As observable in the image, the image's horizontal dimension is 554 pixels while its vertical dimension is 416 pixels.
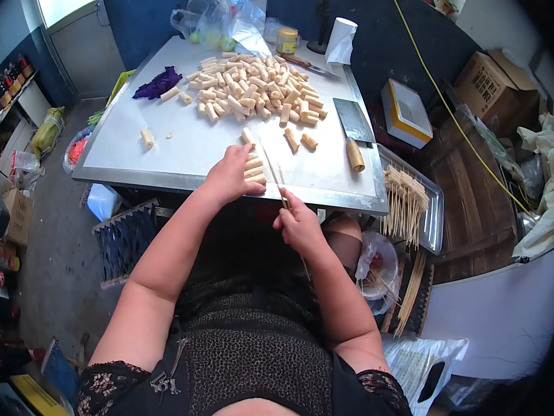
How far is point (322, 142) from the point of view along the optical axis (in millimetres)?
541

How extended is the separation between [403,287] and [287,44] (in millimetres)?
1018

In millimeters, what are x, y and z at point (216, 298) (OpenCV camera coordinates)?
(-136, 211, 445)

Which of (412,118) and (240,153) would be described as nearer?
(240,153)

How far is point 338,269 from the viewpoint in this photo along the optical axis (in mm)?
338

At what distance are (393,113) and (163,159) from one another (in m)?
0.994

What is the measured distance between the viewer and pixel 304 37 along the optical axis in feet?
2.335

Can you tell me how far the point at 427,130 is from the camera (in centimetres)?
82.0

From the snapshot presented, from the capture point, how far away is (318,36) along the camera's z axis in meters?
0.697

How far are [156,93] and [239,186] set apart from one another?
1.420ft

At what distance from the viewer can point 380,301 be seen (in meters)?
0.673

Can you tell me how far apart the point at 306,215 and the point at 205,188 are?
0.184 m

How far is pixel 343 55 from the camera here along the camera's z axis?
1.910 ft

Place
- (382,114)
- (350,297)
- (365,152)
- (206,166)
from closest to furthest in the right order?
(350,297) → (206,166) → (365,152) → (382,114)

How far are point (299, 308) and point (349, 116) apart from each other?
54.2cm

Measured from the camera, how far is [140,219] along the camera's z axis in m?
0.606

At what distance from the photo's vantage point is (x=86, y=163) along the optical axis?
40.5 cm

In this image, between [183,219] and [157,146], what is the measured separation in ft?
0.885

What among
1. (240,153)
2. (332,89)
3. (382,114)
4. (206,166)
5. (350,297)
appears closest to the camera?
(350,297)

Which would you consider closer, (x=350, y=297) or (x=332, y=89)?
(x=350, y=297)

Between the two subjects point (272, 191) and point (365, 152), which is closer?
point (272, 191)

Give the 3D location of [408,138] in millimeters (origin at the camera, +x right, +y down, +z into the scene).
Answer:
(655, -331, 864)

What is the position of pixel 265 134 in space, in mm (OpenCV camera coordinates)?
(-28, -183, 510)
